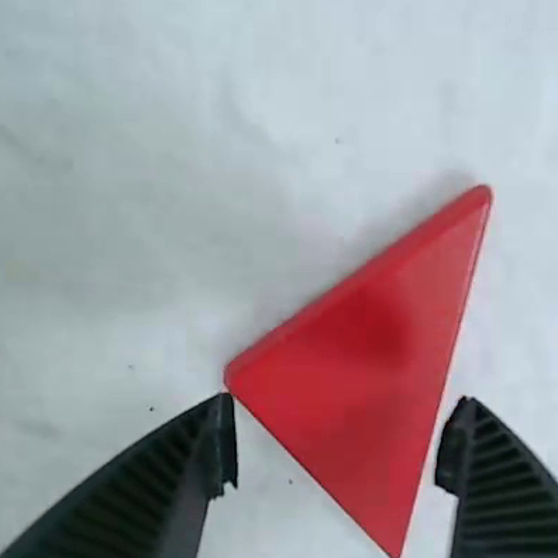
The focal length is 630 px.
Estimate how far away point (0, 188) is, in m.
0.13
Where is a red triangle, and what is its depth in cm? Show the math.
Pixel: (343, 382)
Opposite edges: (274, 330), (446, 374)
Size in the image = sqrt((446 - 274)^2 + (374 - 330)^2) = 178 px
Actual size ≈ 4.0 cm
Distance from the camera = focal length * actual size / size in the image = 630 * 4.0 / 178 = 14.2 cm
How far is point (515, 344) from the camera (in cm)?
14.4
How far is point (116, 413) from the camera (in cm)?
15.8
